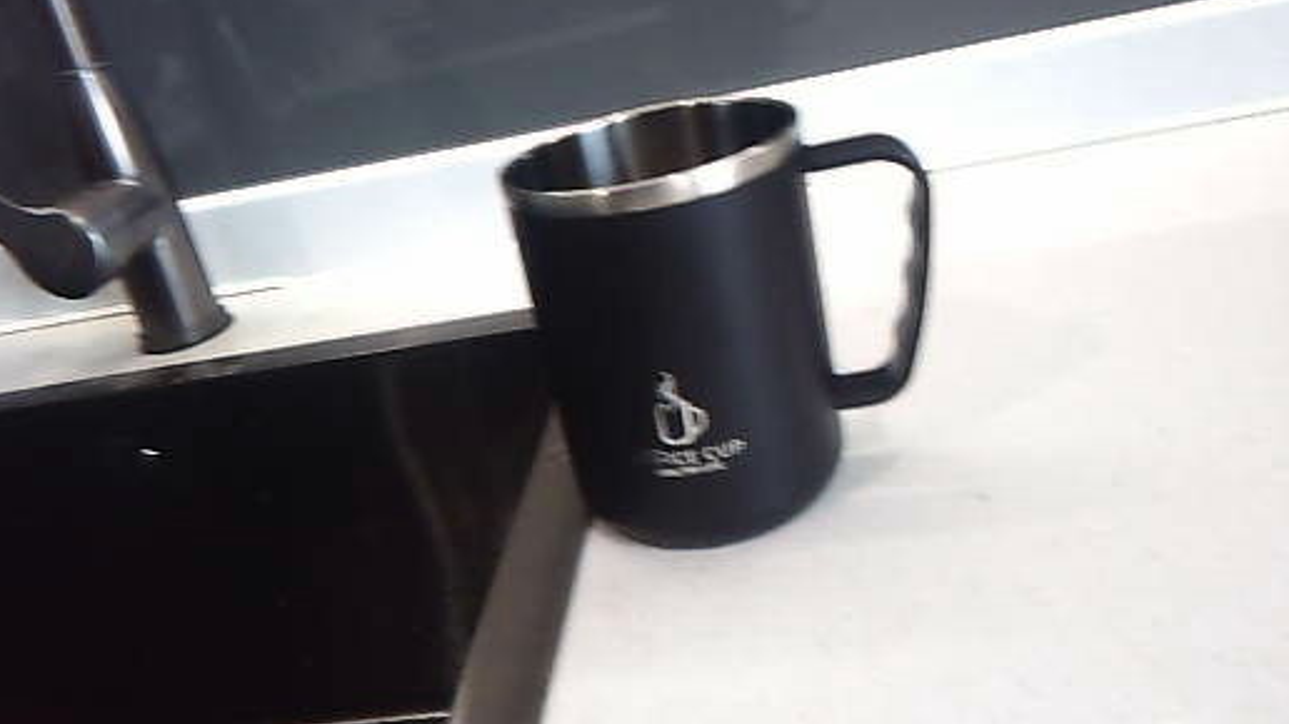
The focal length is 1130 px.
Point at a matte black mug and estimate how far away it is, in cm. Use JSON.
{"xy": [660, 218], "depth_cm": 27.8}
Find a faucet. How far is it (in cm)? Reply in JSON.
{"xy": [118, 228], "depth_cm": 53.1}
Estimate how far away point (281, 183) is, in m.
0.636
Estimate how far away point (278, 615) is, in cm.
57.1
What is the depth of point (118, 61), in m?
0.619
